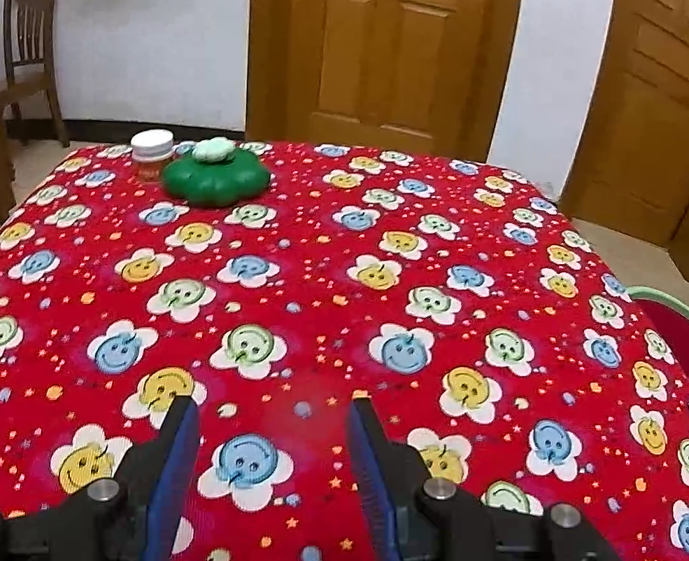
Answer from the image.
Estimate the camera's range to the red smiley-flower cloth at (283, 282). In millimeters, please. Estimated at 278 mm.
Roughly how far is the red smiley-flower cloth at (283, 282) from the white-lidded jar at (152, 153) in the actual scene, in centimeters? The distance is about 19.1 cm.
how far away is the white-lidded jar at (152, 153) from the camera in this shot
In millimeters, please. Around 351 mm.
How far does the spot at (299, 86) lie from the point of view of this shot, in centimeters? Close to 175.0 cm.
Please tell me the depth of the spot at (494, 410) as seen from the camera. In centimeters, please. I'd estimate 21.7 cm.
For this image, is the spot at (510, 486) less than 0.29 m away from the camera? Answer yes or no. yes
